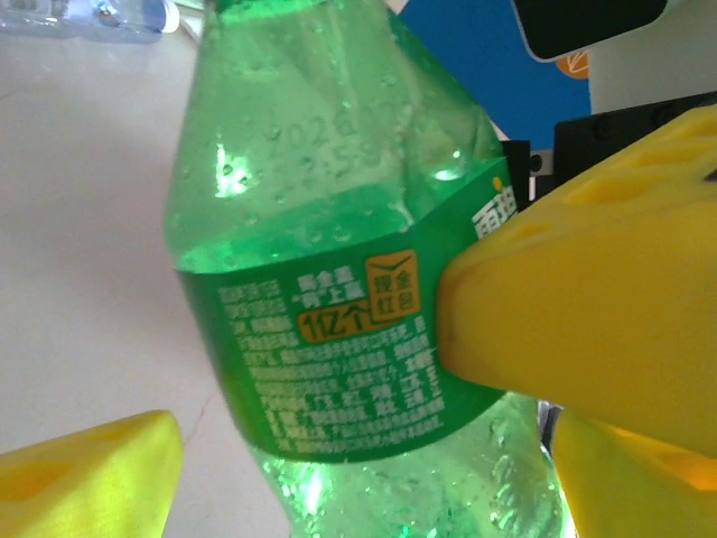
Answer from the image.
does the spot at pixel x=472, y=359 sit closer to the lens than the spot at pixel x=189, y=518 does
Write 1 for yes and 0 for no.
1
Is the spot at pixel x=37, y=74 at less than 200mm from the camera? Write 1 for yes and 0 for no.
0
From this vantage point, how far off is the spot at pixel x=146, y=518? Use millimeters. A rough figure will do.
80mm
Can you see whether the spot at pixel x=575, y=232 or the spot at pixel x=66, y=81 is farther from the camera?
the spot at pixel x=66, y=81
